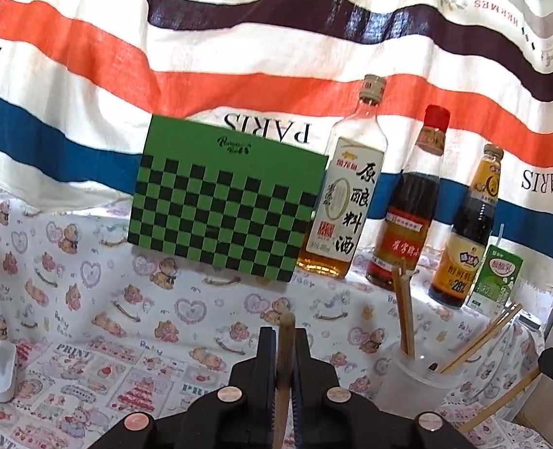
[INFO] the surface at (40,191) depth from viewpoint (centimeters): 28.0
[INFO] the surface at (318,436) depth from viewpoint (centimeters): 6.0
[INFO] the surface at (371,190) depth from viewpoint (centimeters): 33.6
